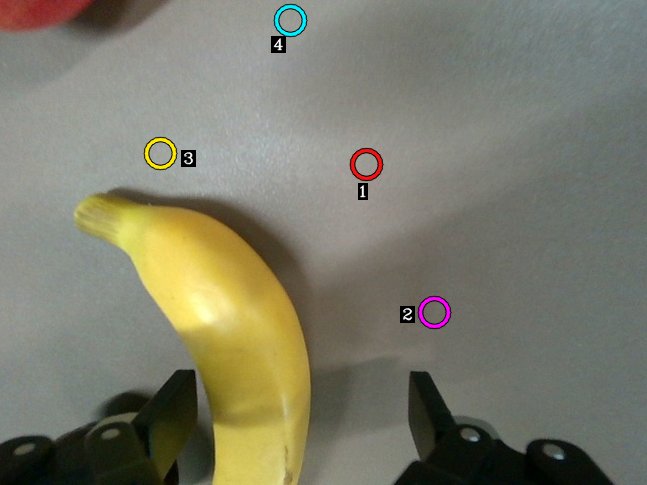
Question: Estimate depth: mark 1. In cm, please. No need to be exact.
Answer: about 14 cm

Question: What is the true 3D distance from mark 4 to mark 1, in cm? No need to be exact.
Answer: about 5 cm

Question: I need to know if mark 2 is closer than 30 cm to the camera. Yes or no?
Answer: yes

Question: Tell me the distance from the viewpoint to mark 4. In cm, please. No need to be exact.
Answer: about 13 cm

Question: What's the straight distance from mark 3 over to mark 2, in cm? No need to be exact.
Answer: about 12 cm

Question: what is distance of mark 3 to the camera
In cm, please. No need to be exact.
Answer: about 15 cm

